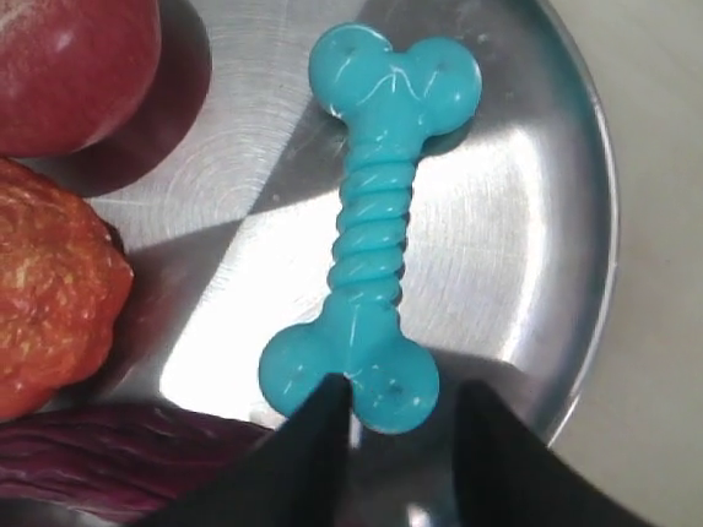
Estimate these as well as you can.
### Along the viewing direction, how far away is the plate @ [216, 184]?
About 219 millimetres

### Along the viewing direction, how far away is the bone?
About 198 millimetres

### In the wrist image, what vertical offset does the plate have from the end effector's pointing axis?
26 millimetres up

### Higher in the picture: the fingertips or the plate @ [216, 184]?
The plate @ [216, 184]

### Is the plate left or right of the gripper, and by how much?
63 millimetres to the left

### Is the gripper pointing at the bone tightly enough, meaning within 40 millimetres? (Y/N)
N

